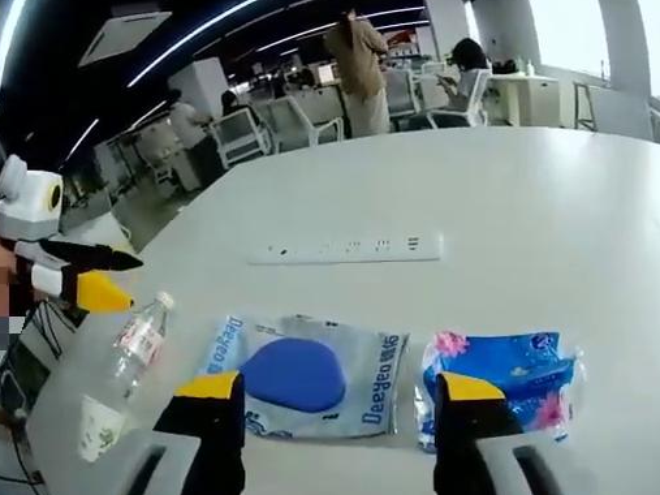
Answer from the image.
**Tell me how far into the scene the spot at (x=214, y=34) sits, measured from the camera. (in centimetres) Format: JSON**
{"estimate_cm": 348.3}

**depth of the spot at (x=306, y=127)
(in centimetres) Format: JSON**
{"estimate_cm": 194.9}

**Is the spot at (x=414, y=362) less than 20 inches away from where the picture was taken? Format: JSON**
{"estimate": true}

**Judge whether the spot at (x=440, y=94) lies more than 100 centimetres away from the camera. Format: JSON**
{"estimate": true}

